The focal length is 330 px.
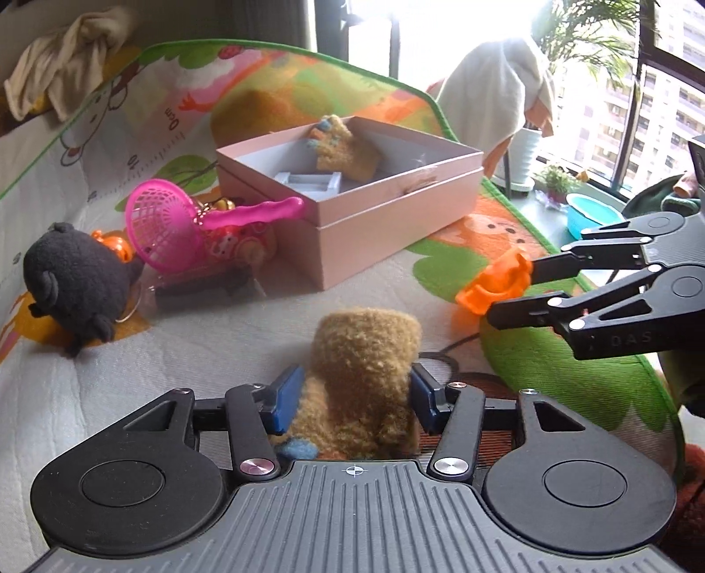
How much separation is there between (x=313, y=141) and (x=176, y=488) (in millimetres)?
374

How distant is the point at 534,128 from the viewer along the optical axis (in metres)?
1.339

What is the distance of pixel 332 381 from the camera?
0.136 meters

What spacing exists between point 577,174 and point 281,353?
2.162 metres

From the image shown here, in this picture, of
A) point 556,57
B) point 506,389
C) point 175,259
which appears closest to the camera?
point 506,389

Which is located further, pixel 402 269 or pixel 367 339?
pixel 402 269

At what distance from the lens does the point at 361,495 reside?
0.055 metres

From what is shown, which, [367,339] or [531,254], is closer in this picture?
[367,339]

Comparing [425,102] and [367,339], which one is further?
[425,102]

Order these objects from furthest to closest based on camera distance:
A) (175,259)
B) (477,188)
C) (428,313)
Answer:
(477,188) → (175,259) → (428,313)

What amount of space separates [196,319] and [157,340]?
32 millimetres

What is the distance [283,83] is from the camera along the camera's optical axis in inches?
16.71

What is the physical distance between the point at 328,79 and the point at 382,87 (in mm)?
86

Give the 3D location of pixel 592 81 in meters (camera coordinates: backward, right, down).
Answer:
(-1.283, 1.429, -1.255)

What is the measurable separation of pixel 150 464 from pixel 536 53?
149.0cm

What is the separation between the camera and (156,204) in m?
0.222

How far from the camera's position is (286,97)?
426mm

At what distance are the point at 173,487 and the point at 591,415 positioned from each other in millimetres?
198

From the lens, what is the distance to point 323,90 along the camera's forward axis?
43.6 centimetres

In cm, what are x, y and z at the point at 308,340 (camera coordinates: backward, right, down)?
(-19.9, -2.8, 3.0)

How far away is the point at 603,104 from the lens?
136.9 centimetres

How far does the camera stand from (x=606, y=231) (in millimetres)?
181

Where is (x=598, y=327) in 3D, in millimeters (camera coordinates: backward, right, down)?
(-111, 104, 16)
